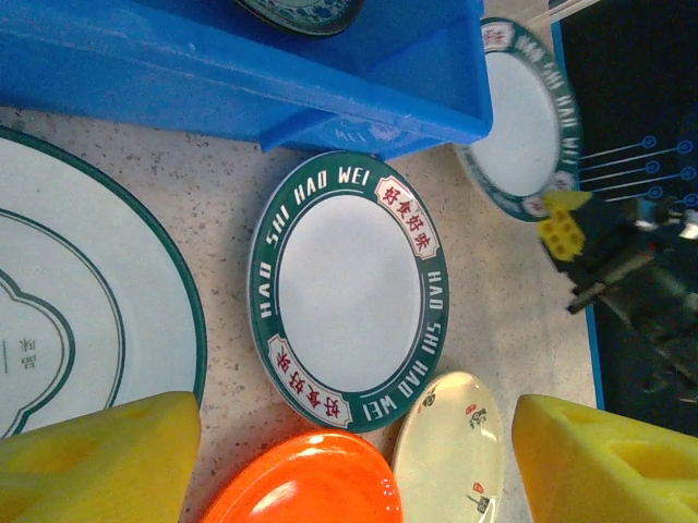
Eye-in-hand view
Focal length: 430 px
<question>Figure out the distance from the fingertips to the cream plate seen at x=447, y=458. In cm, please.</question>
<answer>My estimate: 29.6cm.</answer>
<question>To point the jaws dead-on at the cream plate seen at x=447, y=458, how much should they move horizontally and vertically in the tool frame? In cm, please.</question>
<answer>It's 7.7cm to the right and 23.0cm down.</answer>
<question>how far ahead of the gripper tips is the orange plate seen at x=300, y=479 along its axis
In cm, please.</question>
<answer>Estimated 8.9cm.</answer>
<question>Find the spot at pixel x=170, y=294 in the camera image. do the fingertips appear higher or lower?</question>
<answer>In the camera image, the fingertips appear lower than the spot at pixel x=170, y=294.</answer>
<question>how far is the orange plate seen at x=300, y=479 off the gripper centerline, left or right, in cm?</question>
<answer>That's 3.0cm to the left.</answer>
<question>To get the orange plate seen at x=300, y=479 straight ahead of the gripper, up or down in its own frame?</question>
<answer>Move the gripper down.</answer>
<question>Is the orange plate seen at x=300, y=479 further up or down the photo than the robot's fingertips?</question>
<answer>In the photo, the orange plate seen at x=300, y=479 appears further down.</answer>
